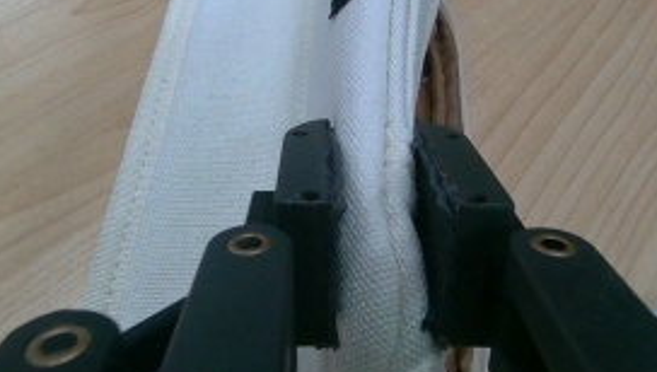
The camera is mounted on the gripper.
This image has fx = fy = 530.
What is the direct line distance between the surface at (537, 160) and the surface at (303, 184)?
My estimate is 15.9 centimeters.

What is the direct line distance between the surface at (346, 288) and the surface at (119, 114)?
My estimate is 13.4 centimeters.

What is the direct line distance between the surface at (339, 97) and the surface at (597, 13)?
My estimate is 21.5 centimeters.

